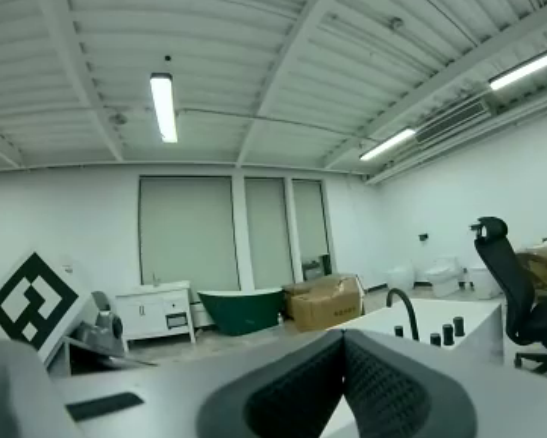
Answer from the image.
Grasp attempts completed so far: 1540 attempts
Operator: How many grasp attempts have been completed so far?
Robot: 1540 attempts
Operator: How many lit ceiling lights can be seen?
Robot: There are three lit ceiling lights.
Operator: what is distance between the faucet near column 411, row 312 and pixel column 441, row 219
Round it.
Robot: around 382cm
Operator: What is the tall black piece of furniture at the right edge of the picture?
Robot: An office chair
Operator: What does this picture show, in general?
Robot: A robot's gripper is in the foreground of a white-walled room with bathroom fixtures, a cardboard box, and large covered windows.
